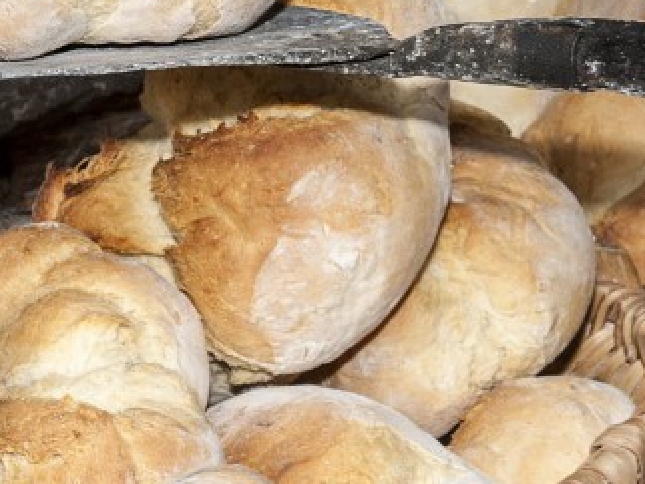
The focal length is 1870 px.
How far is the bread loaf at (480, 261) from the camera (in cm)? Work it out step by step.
Edge pixels: (542, 164), (417, 426)
Actual span ≈ 20.8 cm
Span in the image = √((542 - 417)² + (426 - 164)²) = 290 px
Distance = focal length × actual span / span in the image = 1870 × 20.8 / 290 = 134.1 cm
